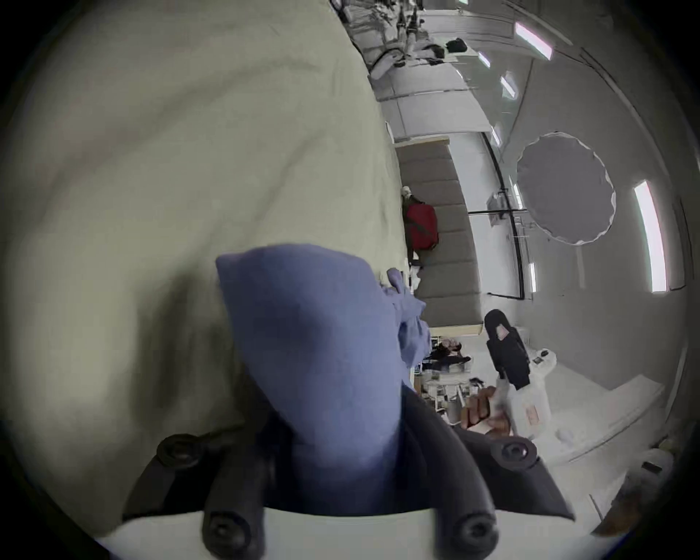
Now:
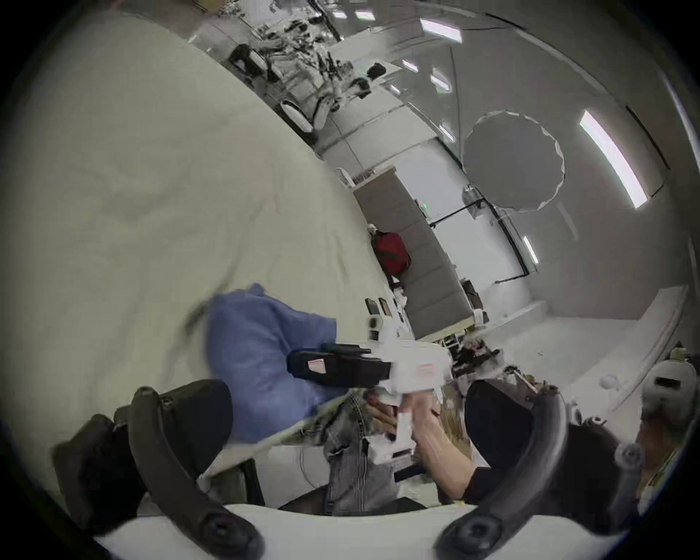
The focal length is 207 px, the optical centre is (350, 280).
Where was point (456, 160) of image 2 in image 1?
[495, 163]
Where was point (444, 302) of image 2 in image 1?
[457, 299]
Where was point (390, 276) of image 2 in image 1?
[411, 250]
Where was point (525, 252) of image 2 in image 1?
[527, 278]
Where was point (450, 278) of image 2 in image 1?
[474, 276]
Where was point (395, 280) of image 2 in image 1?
[415, 256]
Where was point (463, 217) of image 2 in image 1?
[481, 220]
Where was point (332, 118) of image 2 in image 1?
[391, 74]
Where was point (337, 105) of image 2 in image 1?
[403, 62]
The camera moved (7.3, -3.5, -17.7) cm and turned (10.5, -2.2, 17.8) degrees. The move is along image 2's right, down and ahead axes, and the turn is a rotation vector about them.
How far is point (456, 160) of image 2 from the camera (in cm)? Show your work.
In image 1: (495, 163)
Lens distortion: too large to triangulate
Estimated depth ≈ 625.4 cm
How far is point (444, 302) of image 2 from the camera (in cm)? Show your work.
In image 1: (457, 299)
Lens distortion: too large to triangulate
Estimated depth ≈ 108.0 cm
